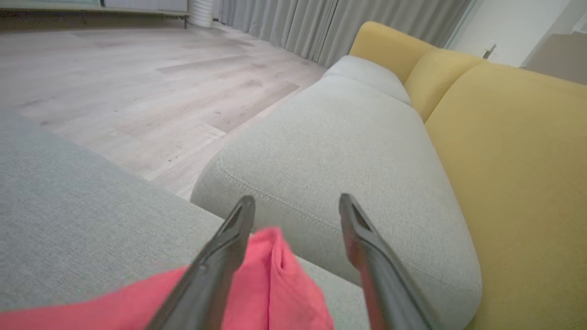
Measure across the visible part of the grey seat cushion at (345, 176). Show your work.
True size ≈ 49.9 cm
Opposite edges: (251, 129), (470, 239)
Size in pixels = sqrt((470 - 251)^2 + (239 - 129)^2) = 245 px
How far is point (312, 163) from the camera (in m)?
0.432
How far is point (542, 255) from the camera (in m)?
0.345
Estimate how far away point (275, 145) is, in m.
0.448
